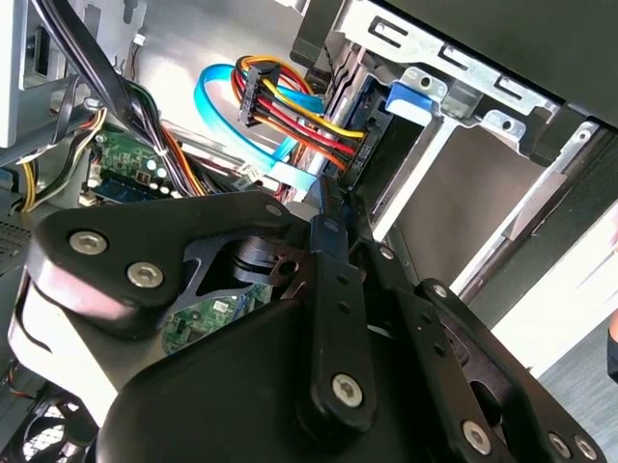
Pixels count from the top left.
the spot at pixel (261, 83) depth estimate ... 0.14 m
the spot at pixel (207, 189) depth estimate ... 0.26 m
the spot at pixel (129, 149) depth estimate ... 0.30 m
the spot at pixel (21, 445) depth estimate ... 0.30 m
